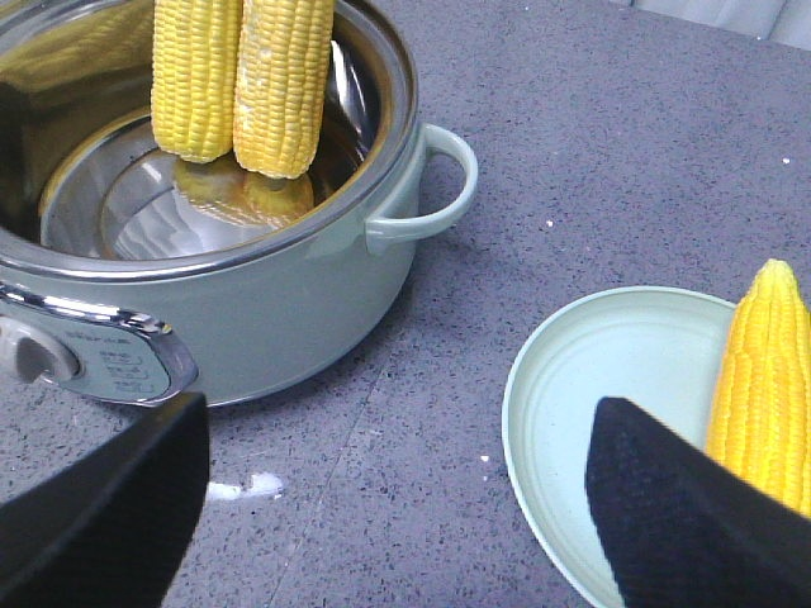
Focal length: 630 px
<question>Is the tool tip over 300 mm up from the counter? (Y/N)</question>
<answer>N</answer>
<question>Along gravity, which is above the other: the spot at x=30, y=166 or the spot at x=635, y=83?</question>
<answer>the spot at x=30, y=166</answer>
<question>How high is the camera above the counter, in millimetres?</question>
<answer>332 mm</answer>
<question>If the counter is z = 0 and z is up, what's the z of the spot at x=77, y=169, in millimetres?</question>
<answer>54 mm</answer>
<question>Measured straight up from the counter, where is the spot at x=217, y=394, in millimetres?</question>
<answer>49 mm</answer>
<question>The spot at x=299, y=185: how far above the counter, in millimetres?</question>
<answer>48 mm</answer>
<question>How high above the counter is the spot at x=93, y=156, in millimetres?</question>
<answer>53 mm</answer>
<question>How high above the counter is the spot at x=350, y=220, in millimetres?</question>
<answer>129 mm</answer>
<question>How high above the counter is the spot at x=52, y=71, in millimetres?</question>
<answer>105 mm</answer>
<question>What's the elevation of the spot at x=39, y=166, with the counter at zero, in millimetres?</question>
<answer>70 mm</answer>
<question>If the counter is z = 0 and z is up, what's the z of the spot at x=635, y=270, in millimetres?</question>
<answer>0 mm</answer>
